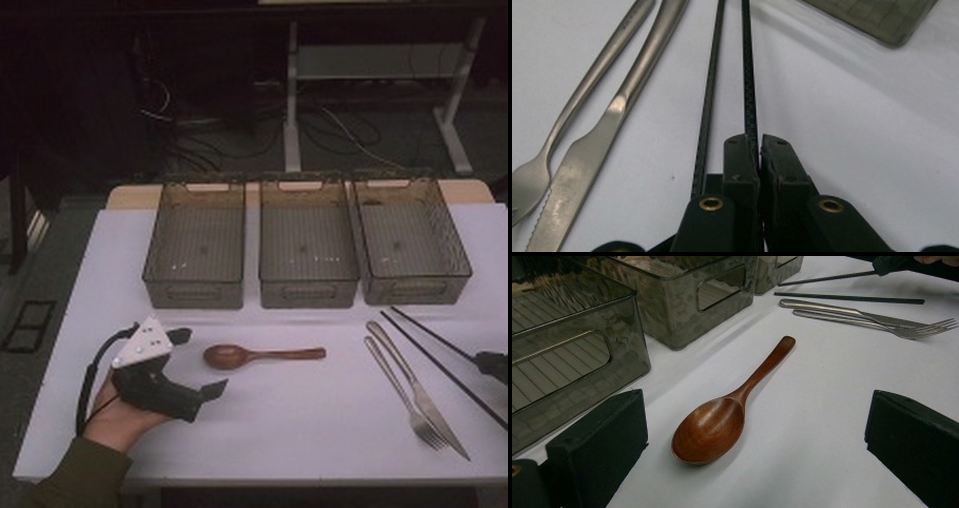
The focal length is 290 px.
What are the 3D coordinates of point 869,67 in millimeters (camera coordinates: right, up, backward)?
(77, 34, -170)

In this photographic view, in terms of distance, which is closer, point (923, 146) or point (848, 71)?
point (923, 146)

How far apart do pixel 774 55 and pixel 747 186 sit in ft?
0.397

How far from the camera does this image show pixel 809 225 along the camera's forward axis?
2.54 inches

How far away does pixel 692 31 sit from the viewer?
18.8cm

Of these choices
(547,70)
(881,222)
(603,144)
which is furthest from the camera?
(547,70)

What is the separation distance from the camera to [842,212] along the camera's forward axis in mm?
66

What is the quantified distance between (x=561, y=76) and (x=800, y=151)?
0.148 m

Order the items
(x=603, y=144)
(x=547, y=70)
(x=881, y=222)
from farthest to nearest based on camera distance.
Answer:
(x=547, y=70) → (x=603, y=144) → (x=881, y=222)

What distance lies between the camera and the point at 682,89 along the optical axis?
167 millimetres

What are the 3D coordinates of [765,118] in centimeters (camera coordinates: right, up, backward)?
(1.6, 0.4, -15.7)

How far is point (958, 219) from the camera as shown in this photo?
13.0 centimetres

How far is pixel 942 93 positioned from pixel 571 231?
7.98 inches

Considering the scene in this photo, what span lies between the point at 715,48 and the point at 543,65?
0.109m

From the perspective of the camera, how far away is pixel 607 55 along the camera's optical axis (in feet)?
0.586

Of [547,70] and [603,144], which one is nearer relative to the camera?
[603,144]

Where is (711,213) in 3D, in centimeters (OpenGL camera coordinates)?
(-0.5, -2.0, -6.4)

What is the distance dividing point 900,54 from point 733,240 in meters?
0.166

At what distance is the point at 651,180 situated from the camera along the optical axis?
142 millimetres

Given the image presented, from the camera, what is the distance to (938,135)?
0.491 ft

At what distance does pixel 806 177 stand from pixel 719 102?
0.096 m

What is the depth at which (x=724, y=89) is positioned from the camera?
0.546ft

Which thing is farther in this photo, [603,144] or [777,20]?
[777,20]
